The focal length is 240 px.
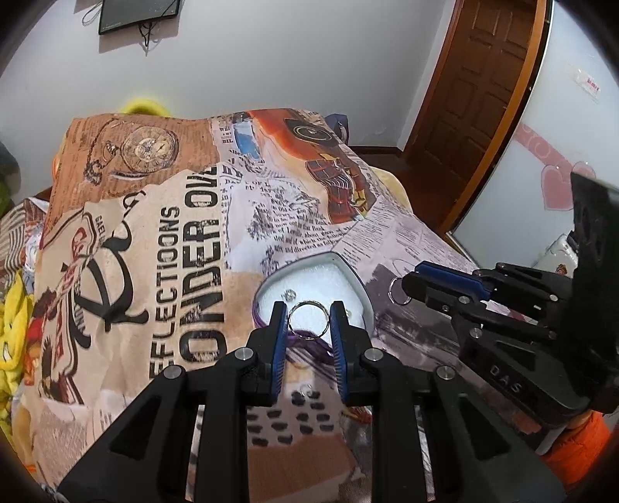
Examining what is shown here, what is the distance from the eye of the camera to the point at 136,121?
1.244ft

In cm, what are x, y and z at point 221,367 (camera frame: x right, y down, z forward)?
(-3.0, 4.0, 6.9)

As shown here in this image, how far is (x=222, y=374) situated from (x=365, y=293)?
160 millimetres

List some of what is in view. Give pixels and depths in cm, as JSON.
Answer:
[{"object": "newspaper-collage print bedspread", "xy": [162, 240], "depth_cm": 22.1}]

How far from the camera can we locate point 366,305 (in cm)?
20.0

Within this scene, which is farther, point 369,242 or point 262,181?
point 262,181

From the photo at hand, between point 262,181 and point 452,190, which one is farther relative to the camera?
point 452,190

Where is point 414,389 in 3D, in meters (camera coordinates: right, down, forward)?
(0.035, 0.046, 0.063)

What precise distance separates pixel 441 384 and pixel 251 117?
74.6cm

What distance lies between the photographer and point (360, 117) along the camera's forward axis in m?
1.605

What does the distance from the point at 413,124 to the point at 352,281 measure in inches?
84.75

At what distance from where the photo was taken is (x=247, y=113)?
2.108 feet

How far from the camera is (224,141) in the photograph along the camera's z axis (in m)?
0.542

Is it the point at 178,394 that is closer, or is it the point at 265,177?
the point at 178,394

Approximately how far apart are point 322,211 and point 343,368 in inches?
10.52

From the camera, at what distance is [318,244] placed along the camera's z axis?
0.283 m

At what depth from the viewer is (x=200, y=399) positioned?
6.3 cm

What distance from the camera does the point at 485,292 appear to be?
0.407ft
